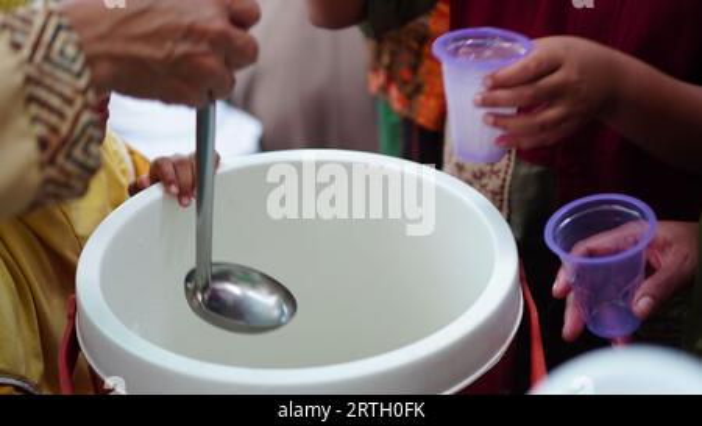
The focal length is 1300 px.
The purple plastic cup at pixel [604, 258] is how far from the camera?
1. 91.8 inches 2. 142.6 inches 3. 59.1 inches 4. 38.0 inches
4.
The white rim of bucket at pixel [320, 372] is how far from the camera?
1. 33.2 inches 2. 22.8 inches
1.
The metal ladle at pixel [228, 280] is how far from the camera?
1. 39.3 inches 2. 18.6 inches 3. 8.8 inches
1.
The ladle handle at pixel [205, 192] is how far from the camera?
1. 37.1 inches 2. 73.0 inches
1.
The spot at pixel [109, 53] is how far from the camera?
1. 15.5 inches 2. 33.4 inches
2.
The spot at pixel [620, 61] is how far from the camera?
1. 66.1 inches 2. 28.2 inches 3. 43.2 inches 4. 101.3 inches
3.
